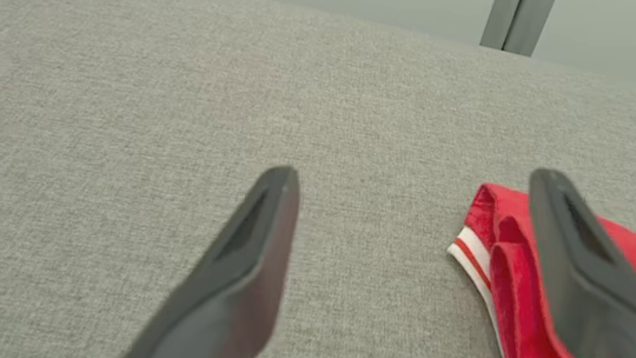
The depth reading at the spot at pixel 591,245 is 8.0cm.
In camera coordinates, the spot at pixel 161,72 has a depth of 31.4cm.
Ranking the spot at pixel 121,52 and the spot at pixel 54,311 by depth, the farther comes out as the spot at pixel 121,52.
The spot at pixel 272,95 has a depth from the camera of 31.1cm.
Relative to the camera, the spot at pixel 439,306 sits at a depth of 21.9cm.
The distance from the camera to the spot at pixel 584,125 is 34.5cm.
